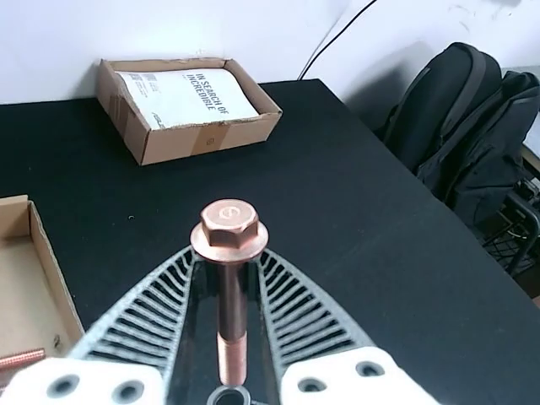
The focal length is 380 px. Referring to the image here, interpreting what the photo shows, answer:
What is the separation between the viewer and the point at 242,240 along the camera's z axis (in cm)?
11.6

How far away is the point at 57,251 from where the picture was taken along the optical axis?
0.998 ft

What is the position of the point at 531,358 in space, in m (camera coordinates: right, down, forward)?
(0.331, 0.199, 0.468)

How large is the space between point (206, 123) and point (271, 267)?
31.7 centimetres

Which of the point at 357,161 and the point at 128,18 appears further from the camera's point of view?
the point at 357,161

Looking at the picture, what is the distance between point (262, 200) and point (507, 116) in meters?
0.684

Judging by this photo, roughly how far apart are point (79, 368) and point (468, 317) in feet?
1.639

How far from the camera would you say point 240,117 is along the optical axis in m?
0.461

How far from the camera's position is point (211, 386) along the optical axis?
290 mm

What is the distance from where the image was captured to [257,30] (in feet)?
1.717

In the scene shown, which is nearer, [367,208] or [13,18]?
[13,18]

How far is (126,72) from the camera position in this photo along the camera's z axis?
41.8 cm

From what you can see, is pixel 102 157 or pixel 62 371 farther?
pixel 102 157

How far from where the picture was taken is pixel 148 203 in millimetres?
371

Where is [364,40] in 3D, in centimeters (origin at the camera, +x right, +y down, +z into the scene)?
(18.8, -28.4, 70.3)

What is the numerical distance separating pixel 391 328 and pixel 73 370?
38.6cm

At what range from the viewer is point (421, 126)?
0.806 metres

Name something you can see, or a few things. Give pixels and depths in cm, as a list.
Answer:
- bolt (229, 294): 12.0 cm
